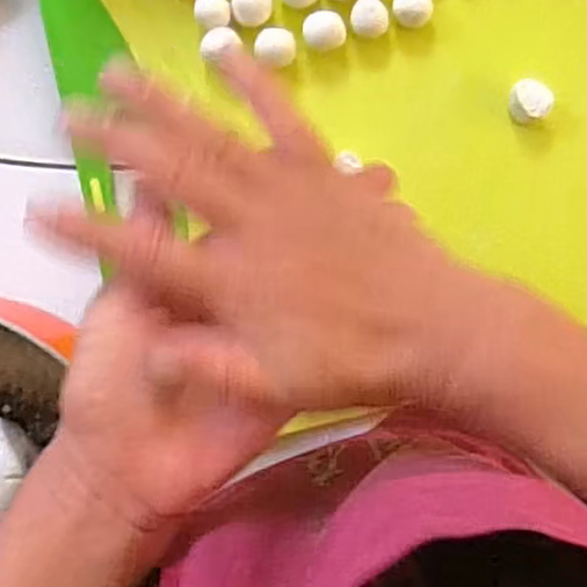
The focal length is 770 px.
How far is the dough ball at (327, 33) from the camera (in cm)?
41.6
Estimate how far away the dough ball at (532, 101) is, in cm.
42.5
